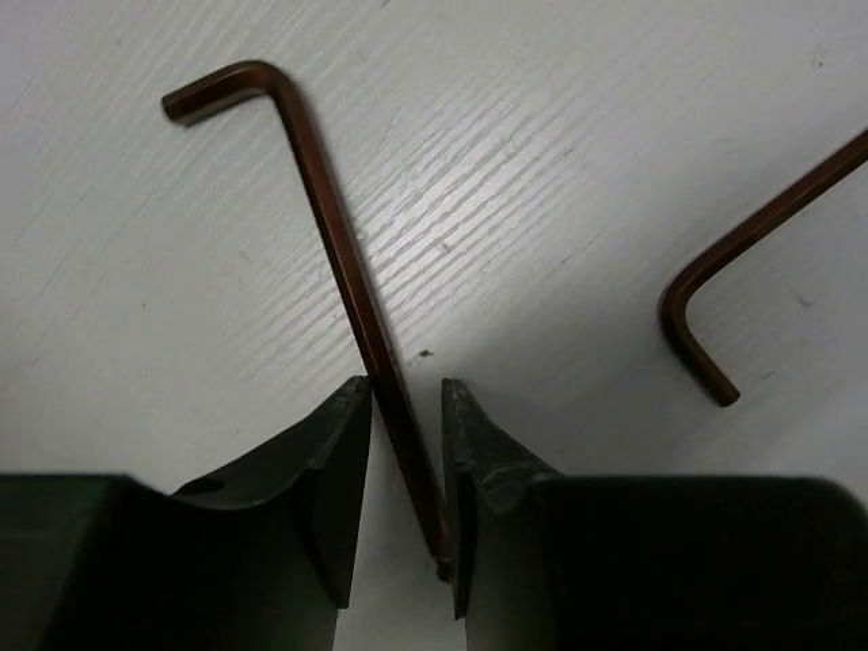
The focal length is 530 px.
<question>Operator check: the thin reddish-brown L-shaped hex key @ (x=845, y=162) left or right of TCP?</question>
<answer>Right.</answer>
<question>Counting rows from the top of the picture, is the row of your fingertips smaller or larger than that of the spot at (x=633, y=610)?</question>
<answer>Smaller.</answer>
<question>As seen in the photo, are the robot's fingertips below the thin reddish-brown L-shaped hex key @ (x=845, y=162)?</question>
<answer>Yes.</answer>
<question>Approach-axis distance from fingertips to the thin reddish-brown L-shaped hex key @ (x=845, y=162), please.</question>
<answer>0.030 meters.</answer>
